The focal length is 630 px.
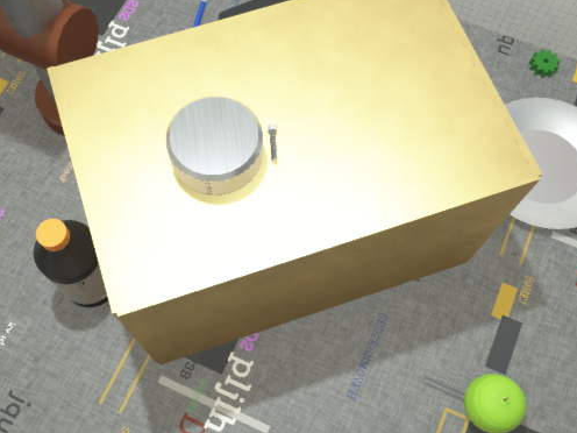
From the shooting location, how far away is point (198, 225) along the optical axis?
55.5 cm

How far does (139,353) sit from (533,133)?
22.80 inches

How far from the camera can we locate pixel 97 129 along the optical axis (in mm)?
591

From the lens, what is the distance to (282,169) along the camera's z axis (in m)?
0.58

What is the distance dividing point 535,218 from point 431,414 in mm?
277

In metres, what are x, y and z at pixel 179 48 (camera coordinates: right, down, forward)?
(-0.107, -0.164, 0.630)

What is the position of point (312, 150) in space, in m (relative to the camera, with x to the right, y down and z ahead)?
(0.022, -0.060, 0.589)

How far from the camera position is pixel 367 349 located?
73.9cm

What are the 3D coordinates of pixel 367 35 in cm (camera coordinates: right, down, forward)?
(7.7, -17.7, 64.2)

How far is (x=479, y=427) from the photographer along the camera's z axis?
680 millimetres

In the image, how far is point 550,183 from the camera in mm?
830

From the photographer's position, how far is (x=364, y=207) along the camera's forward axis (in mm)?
567

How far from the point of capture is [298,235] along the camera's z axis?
1.819 feet

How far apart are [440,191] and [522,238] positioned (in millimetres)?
279

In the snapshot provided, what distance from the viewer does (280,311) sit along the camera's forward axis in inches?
27.20
